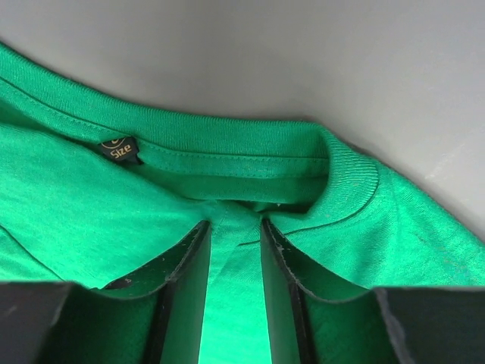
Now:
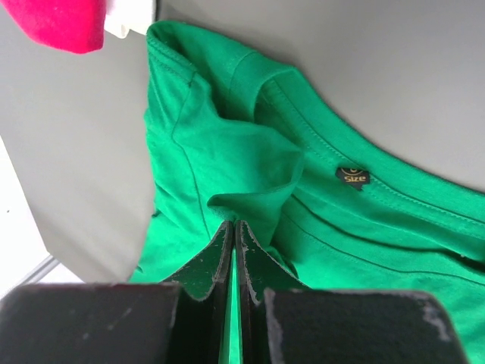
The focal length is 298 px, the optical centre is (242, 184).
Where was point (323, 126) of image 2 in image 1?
[49, 94]
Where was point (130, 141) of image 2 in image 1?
out of view
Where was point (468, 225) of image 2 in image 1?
[268, 165]
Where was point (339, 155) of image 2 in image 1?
[93, 127]
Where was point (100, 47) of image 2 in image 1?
out of view
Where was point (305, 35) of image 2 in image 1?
out of view
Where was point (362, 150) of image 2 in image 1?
[109, 110]
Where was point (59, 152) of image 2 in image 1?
out of view
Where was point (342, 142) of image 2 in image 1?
[83, 109]
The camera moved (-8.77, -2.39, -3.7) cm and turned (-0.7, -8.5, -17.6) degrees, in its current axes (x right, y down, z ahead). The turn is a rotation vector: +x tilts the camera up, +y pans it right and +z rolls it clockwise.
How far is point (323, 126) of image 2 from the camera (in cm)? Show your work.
In image 1: (49, 94)
Lens distortion: small
Corrected for the turn = (49, 94) rotated by (0.7, 8.5, 17.6) degrees = (138, 52)
Parallax in x = 138 - 323 = -185 px
Pixels from centre = 138 - 242 = -104 px
Depth = (focal length * move right - pixels from centre * move ahead) / parallax = (298 * (-8.77) - (-104) * (-3.7)) / (-185) = (-2613.46 - 384.8) / (-185) = -2998.26 / (-185) = 16.2 cm
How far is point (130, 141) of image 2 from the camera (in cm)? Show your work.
In image 1: out of view, so can't triangulate
Depth by eye ~ 27.3 cm
